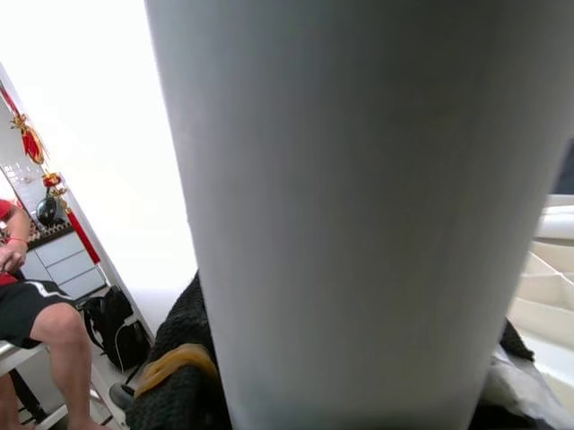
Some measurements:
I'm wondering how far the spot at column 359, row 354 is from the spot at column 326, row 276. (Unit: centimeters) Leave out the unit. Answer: 1.5
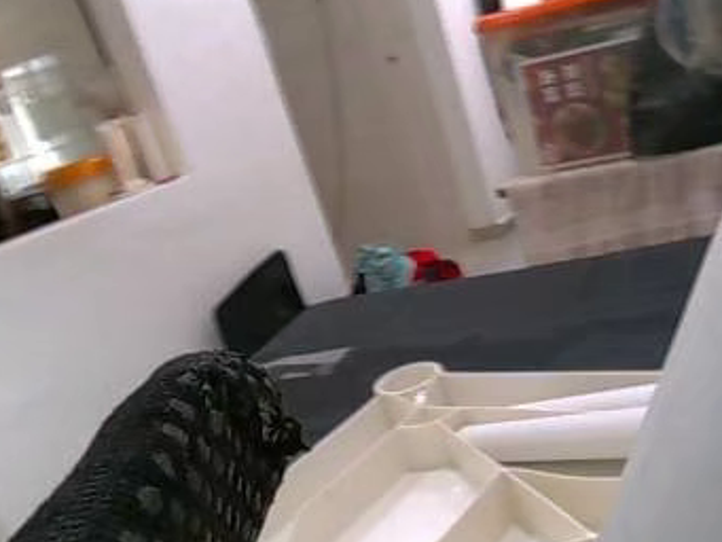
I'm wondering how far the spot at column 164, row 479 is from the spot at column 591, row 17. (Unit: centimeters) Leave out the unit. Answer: 118.8
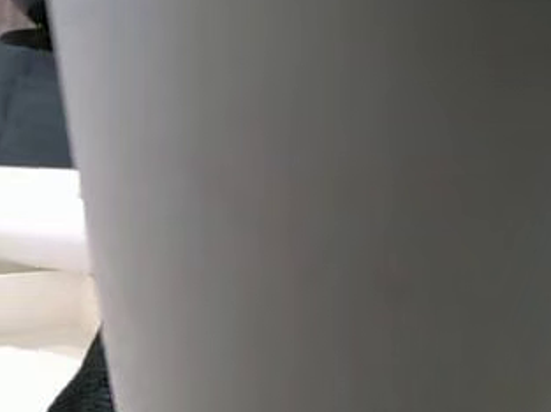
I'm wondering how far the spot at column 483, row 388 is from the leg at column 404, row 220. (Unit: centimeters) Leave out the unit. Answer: 1.4
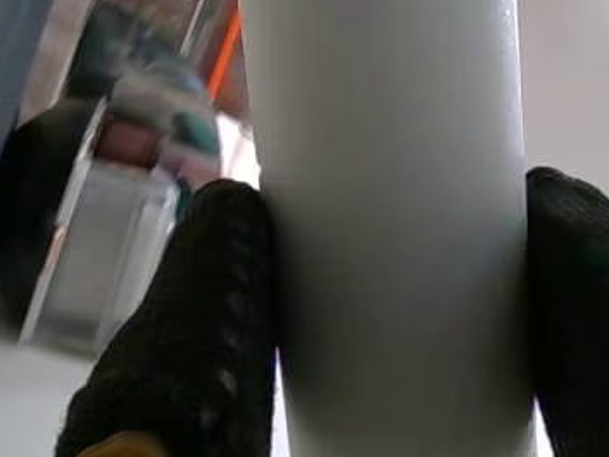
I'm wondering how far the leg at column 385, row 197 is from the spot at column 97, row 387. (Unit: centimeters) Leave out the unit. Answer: 3.4
